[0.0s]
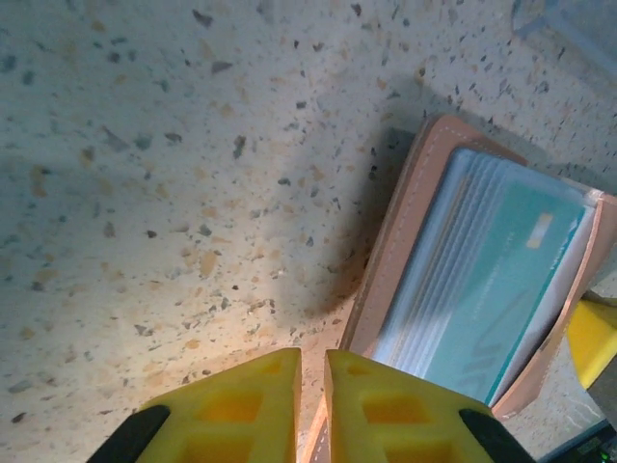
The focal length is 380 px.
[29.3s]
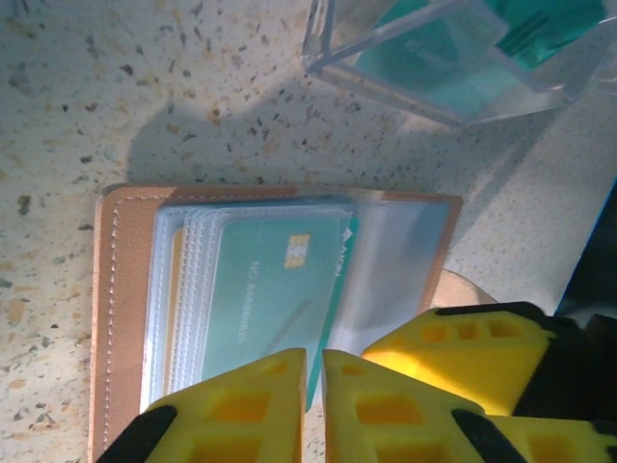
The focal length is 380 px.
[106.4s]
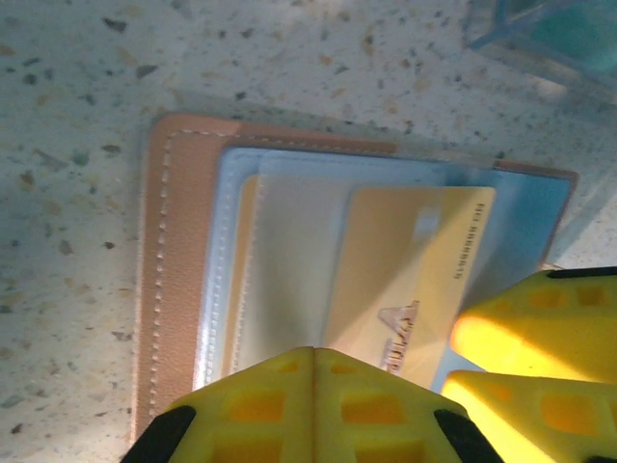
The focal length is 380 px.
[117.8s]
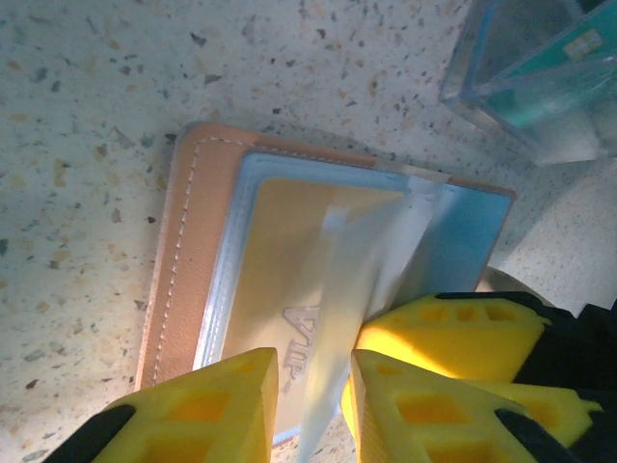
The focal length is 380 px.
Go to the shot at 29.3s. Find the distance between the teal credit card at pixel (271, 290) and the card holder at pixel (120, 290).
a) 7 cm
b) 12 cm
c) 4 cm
c) 4 cm
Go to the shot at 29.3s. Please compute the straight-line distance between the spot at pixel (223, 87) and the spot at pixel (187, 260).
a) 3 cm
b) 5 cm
b) 5 cm
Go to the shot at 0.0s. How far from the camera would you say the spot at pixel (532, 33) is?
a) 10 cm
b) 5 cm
a) 10 cm
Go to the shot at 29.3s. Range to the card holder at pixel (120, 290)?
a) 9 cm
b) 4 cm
a) 9 cm
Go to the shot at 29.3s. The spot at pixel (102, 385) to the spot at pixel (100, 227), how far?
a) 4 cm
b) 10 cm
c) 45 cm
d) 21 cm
a) 4 cm
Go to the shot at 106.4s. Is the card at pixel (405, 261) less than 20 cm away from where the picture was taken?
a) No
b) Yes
b) Yes
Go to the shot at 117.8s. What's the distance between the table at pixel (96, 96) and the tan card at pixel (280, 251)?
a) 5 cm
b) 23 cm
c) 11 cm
a) 5 cm
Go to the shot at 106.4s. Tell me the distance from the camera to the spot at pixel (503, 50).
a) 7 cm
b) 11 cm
b) 11 cm
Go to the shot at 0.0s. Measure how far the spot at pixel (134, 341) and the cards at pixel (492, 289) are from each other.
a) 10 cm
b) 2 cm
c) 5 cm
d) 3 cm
a) 10 cm
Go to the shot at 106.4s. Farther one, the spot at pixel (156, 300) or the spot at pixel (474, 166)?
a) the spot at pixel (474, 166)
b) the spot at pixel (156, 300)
a) the spot at pixel (474, 166)
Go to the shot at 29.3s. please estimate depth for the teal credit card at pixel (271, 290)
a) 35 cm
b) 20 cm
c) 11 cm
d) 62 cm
c) 11 cm
